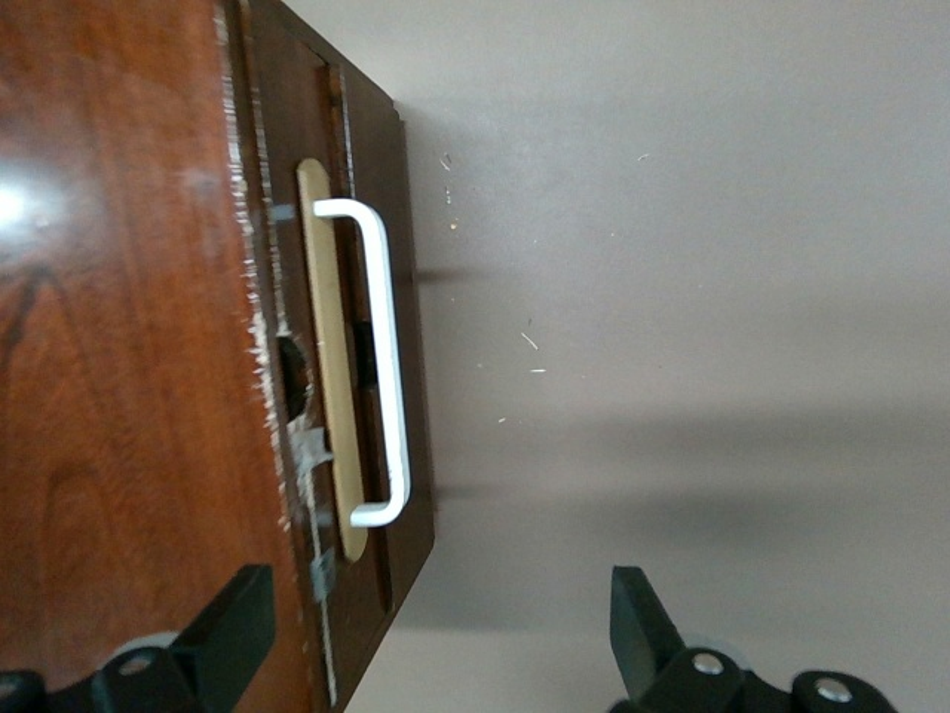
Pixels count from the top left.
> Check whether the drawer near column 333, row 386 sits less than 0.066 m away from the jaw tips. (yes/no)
No
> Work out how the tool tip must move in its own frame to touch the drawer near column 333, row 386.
Left 0.062 m, up 0.040 m, forward 0.122 m
